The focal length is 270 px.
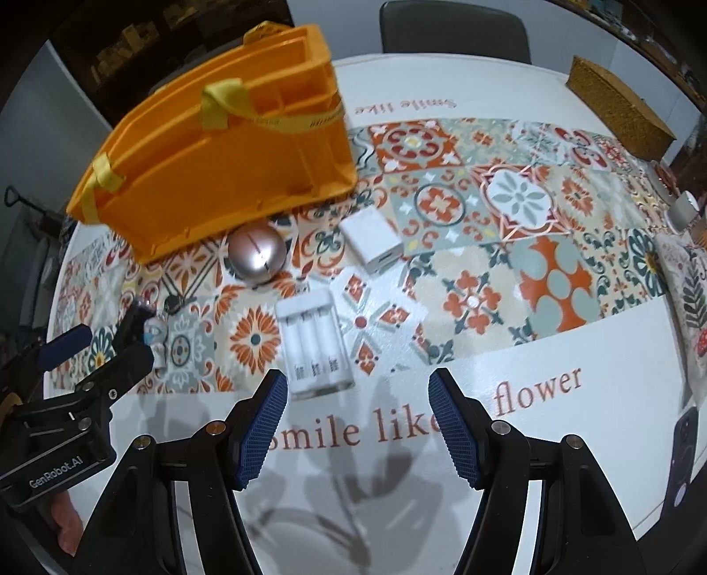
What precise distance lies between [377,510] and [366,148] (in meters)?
0.358

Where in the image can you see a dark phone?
[682, 455]

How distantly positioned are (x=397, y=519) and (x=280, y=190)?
307mm

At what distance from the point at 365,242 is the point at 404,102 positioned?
10.48 inches

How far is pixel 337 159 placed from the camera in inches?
9.14

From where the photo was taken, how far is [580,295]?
19.3 centimetres

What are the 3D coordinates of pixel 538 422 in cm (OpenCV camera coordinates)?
(14.4, 9.4, 16.8)

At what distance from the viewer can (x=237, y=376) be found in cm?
21.3

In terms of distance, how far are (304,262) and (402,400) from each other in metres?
0.144

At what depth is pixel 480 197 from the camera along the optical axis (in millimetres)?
239

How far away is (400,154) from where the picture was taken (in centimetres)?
27.0

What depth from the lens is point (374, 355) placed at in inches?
8.06

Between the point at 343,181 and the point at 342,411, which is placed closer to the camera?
the point at 342,411

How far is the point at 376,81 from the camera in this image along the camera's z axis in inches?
13.49

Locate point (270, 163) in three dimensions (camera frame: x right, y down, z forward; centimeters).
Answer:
(-7.5, -12.1, 20.4)

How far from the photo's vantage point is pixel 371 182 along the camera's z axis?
25.9 cm

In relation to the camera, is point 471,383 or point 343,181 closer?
point 471,383
